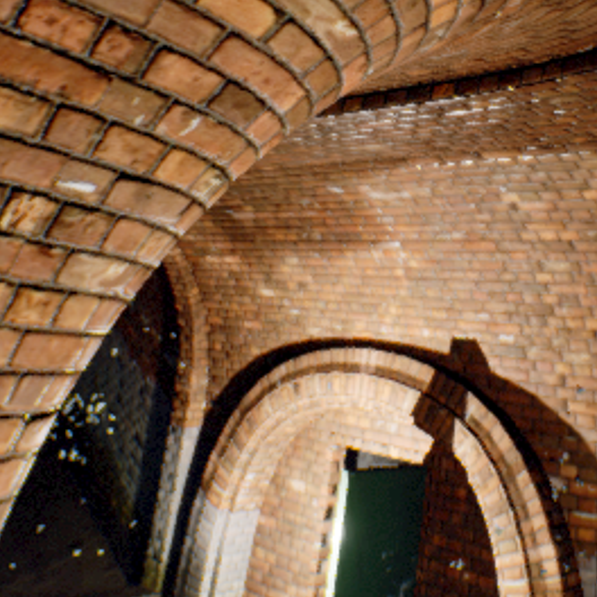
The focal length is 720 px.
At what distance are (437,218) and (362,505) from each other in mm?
2322

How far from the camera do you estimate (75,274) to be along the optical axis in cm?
166

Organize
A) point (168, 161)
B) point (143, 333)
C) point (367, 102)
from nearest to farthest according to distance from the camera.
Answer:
point (168, 161)
point (367, 102)
point (143, 333)

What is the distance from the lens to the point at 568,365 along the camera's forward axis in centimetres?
542

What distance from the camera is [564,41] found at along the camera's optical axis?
2744 millimetres

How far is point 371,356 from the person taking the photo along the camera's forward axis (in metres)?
6.75

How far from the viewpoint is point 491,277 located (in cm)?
557

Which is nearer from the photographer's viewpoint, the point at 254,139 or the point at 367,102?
the point at 254,139

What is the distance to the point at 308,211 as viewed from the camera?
640 cm

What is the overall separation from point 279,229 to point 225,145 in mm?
5203

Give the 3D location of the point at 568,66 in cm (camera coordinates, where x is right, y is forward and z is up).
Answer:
(118, 291, 100)

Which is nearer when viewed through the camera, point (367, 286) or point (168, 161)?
point (168, 161)

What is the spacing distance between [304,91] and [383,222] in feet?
13.9

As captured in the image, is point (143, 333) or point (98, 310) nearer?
point (98, 310)

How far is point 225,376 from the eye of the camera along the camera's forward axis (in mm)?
8518

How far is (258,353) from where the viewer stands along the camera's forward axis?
808cm

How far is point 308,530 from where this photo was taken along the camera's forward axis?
7.64m

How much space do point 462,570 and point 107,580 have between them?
4.33 meters

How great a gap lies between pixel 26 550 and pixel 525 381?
20.2 feet

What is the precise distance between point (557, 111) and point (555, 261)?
6.23ft

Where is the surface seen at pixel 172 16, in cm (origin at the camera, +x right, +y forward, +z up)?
(-24, 139, 55)

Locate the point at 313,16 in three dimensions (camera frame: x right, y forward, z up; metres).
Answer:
(0.03, 1.54, 0.62)

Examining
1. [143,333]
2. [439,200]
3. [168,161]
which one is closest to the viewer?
[168,161]
